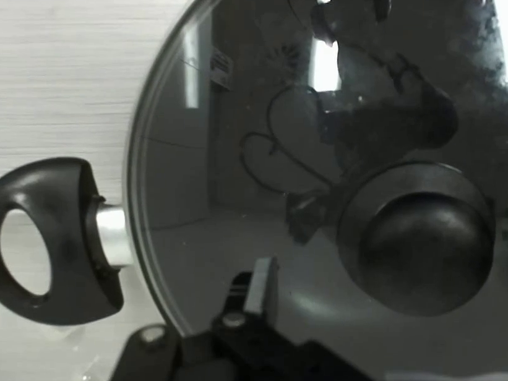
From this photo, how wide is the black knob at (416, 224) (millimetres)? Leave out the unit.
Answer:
53
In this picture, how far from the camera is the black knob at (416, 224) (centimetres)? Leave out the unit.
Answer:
14.9
